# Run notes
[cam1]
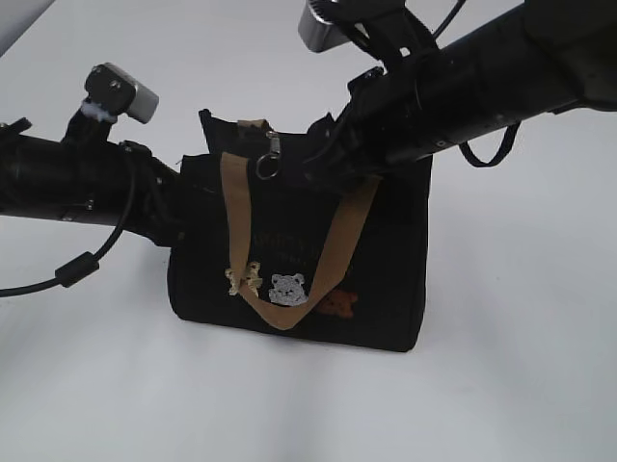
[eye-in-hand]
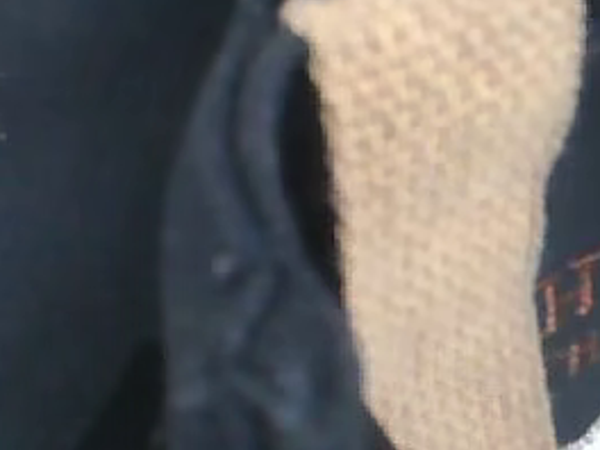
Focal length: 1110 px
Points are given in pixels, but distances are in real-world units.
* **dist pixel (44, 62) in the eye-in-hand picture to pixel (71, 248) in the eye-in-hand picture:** 2.0 centimetres.
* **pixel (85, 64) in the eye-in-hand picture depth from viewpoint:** 10.9 centimetres.
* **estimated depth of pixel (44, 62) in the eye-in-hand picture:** 10.7 centimetres.
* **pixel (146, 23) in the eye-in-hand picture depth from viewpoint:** 11.1 centimetres.
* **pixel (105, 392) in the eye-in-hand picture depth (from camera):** 11.9 centimetres.
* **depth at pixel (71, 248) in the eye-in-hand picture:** 11.4 centimetres.
